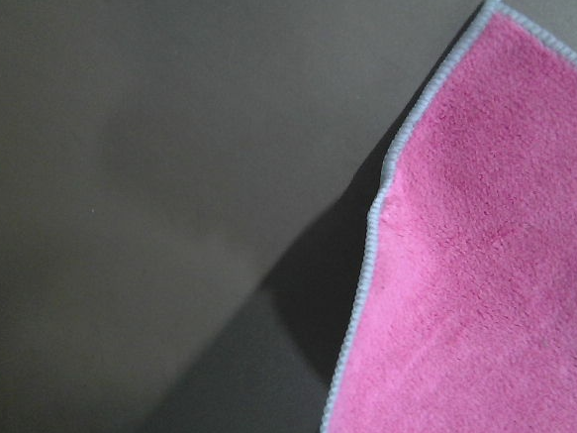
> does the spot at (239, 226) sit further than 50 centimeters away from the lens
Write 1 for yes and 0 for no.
0
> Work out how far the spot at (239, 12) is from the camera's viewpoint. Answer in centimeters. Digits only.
22.1
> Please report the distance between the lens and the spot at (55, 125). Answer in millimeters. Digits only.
228
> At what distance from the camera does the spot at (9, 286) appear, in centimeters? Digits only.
23.7
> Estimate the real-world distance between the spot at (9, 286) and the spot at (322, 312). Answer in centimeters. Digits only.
16.3
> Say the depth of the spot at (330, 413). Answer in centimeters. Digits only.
17.7
